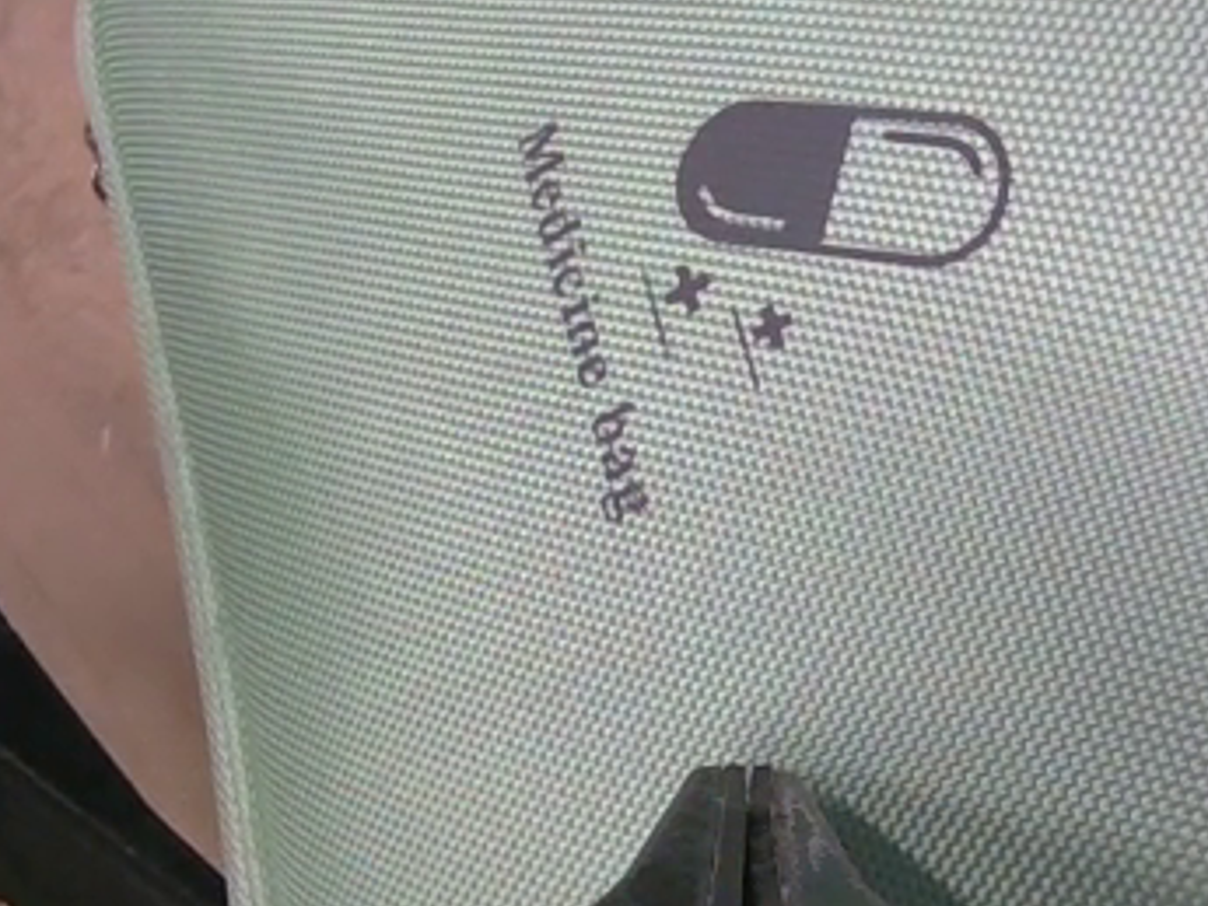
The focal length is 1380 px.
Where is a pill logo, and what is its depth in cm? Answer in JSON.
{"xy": [856, 183], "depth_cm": 15.0}
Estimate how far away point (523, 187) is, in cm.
17.1
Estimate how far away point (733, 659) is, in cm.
15.5
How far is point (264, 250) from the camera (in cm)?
19.4
